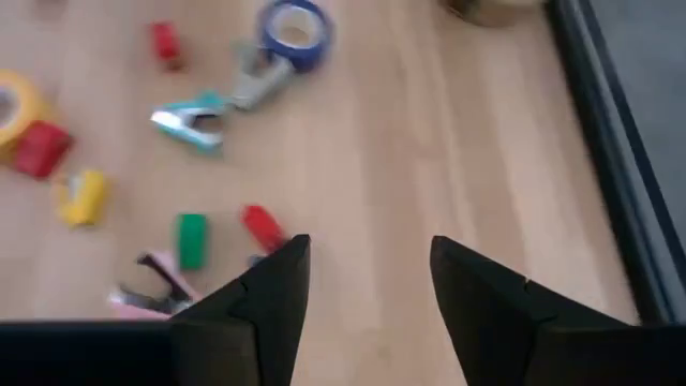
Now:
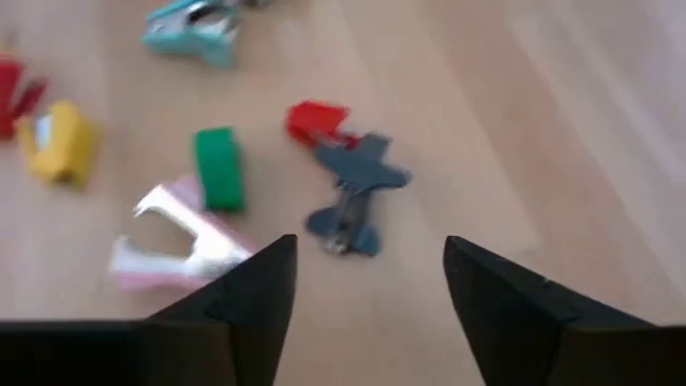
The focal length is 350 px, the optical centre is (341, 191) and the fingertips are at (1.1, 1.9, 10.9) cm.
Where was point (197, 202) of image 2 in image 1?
[174, 263]
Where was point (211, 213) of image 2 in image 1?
[182, 272]
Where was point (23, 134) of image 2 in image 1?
[57, 186]
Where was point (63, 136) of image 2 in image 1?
[89, 196]
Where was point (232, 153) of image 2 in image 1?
[202, 236]
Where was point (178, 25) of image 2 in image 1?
[183, 121]
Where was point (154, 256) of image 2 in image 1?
[138, 296]
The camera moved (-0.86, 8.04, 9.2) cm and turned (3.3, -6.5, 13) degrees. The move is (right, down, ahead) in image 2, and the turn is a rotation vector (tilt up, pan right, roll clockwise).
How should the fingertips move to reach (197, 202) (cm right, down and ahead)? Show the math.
Same point in image 1: (174, 263)
Lens distortion: small
Corrected for the turn = (174, 263) rotated by (-3.3, 6.5, -13) degrees = (240, 311)
Shift in y = 311 - 202 = 109 px
Pixels from centre = 311 - 191 = 120 px
Depth = (focal length · move down - pixels from centre · move ahead) / shift = (350 · 8.04 - 120 · 9.2) / 109 = (2814 - 1104) / 109 = 1710 / 109 = 15.7 cm
Right of the camera = (x - centre x) · depth / focal length = (197 - 341) · 15.7 / 350 = -6.5 cm
Down from the camera = (y - centre y) · depth / focal length = (202 - 191) · 15.7 / 350 = 0.5 cm
From the fingertips = (right, down, depth) - fingertips = (-6.5, 0.5, 15.7) - (1.1, 1.9, 10.9) = (-7.6, -1.4, 4.8) cm
If I closed now, would that point be between the fingertips? no
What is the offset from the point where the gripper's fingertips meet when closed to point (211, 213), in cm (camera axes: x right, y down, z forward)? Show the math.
Same point in image 1: (182, 272)
Lens distortion: small
Corrected for the turn = (182, 272) rotated by (-3.3, 6.5, -13) degrees = (249, 318)
Shift in y = 318 - 213 = 105 px
Pixels from centre = 318 - 191 = 127 px
Depth = (focal length · move down - pixels from centre · move ahead) / shift = (350 · 8.04 - 127 · 9.2) / 105 = (2814 - 1168.4) / 105 = 1645.6 / 105 = 15.7 cm
Right of the camera = (x - centre x) · depth / focal length = (211 - 341) · 15.7 / 350 = -5.8 cm
Down from the camera = (y - centre y) · depth / focal length = (213 - 191) · 15.7 / 350 = 1.0 cm
From the fingertips = (right, down, depth) - fingertips = (-5.8, 1.0, 15.7) - (1.1, 1.9, 10.9) = (-6.9, -0.9, 4.8) cm
If I closed now, would that point be between the fingertips? no
